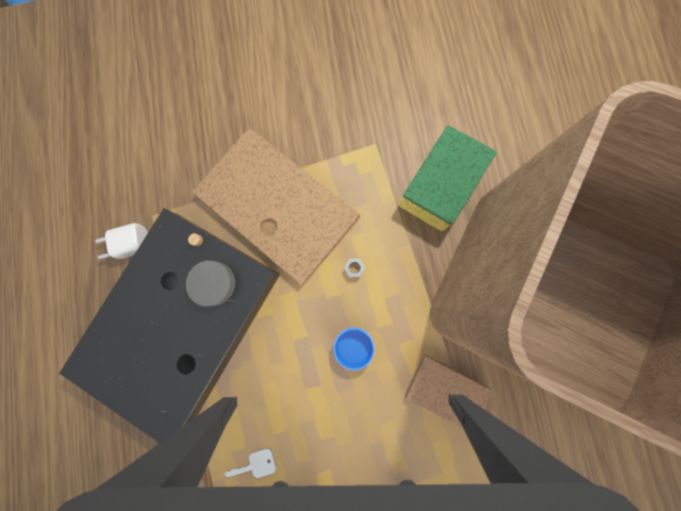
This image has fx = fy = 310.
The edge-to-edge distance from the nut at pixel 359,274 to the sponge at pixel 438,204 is 3 in.
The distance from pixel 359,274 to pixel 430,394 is 5 in.
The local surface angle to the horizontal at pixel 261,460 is 1 deg.
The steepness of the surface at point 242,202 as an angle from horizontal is 0 deg.
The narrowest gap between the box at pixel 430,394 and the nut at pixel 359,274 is 4 in.
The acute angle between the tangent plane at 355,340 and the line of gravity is 90 deg.
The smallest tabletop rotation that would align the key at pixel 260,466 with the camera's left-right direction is 18 deg.
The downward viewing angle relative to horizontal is 82 deg.
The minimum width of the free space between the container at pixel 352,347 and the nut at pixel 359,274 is 2 in.
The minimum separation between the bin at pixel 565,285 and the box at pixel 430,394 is 1 in.
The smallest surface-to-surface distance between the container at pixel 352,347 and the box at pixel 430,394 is 2 in.
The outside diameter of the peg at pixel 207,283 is 2 in.
